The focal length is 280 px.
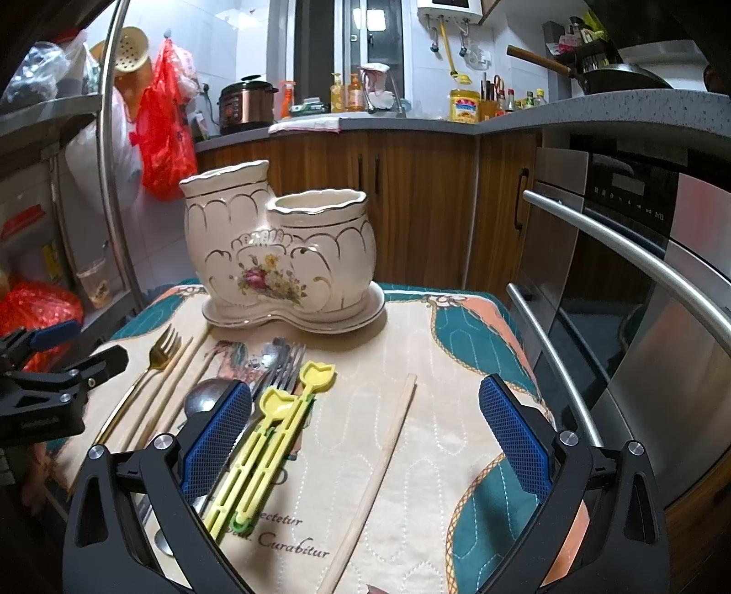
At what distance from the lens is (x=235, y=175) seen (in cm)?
18.2

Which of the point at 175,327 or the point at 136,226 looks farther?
the point at 136,226

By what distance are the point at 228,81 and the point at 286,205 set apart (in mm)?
1543

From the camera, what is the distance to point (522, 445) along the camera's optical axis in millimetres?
72

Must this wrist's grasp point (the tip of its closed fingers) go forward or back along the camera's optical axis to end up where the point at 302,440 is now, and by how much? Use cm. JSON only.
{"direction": "forward", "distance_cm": 2.9}

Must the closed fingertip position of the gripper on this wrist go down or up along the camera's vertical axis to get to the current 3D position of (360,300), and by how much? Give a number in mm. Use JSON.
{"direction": "up", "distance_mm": 38}

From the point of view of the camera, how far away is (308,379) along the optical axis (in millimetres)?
199

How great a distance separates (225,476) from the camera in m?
0.130

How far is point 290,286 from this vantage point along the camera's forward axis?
0.215 meters

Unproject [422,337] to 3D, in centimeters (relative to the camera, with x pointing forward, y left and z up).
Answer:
(24.4, -5.0, -3.1)

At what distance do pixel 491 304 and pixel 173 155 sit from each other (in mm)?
1070

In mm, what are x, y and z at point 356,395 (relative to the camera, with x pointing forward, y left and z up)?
(191, 7, -66)

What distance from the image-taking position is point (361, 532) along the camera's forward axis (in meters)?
0.106

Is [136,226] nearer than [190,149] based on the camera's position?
Yes

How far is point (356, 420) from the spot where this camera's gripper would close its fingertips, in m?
0.060

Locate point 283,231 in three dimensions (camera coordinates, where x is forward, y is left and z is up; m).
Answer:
(0.198, 0.061, 0.053)

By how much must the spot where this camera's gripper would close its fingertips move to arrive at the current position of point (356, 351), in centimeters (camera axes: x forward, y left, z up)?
(10.4, 0.9, -0.4)

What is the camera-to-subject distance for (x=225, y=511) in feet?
0.345

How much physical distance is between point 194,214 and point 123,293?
0.457 meters

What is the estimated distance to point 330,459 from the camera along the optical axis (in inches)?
5.78

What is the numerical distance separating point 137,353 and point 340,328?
8.60 inches

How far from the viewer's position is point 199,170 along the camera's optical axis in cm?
99.3

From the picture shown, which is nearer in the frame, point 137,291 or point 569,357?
point 569,357

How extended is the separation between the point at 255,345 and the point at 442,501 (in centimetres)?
19.7

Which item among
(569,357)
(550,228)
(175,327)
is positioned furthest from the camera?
(550,228)

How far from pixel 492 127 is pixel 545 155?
28.7 centimetres

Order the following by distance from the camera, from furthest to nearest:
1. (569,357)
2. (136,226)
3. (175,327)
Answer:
(136,226)
(569,357)
(175,327)
